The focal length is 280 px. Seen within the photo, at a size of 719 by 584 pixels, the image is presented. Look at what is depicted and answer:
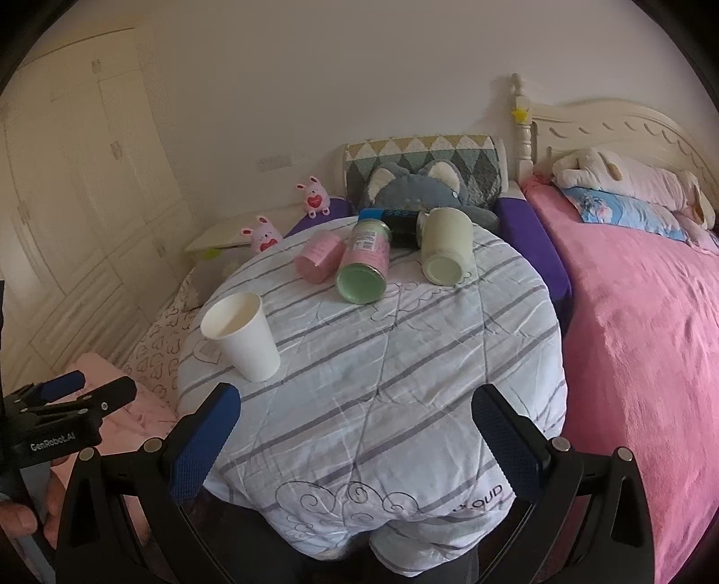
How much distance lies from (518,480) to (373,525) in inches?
8.65

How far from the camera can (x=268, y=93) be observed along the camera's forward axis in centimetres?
109.8

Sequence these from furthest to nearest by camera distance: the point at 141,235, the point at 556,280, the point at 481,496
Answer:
1. the point at 141,235
2. the point at 556,280
3. the point at 481,496

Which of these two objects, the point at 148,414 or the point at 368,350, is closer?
the point at 368,350

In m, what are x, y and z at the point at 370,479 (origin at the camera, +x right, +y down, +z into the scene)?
(0.013, 0.142, 0.199)

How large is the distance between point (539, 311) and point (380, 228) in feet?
0.847

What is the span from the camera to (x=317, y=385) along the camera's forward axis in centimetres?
28.6

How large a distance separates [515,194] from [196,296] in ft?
5.065

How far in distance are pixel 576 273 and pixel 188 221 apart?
7.745 feet

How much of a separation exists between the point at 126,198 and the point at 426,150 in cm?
186.2

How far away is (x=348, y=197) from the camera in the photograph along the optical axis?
1163 mm

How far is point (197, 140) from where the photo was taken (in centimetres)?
138.5

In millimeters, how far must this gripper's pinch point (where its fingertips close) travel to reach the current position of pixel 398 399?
139

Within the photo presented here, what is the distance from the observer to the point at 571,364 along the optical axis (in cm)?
49.4

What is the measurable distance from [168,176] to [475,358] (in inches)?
89.50

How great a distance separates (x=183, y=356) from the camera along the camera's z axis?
0.366 m

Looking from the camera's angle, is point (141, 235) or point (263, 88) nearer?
point (263, 88)

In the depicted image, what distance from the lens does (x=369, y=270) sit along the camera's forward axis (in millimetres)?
340

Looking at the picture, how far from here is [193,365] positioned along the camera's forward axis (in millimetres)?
345

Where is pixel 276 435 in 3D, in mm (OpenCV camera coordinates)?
(-77, 126, 247)

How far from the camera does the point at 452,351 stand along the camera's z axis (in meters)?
0.279

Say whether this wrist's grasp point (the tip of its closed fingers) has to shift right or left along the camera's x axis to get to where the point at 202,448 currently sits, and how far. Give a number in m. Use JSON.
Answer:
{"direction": "left", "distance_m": 0.051}

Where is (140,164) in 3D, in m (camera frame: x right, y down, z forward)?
(-1.506, -1.019, 1.326)

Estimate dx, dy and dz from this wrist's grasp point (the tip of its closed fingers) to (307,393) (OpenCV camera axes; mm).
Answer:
(-50, 53, 151)

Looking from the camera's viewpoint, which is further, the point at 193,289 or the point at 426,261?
the point at 193,289

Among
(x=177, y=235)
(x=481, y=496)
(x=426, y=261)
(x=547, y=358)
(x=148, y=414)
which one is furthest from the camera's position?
(x=177, y=235)

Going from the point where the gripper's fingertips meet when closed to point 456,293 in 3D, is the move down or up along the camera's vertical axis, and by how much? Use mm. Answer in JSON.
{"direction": "up", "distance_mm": 56}
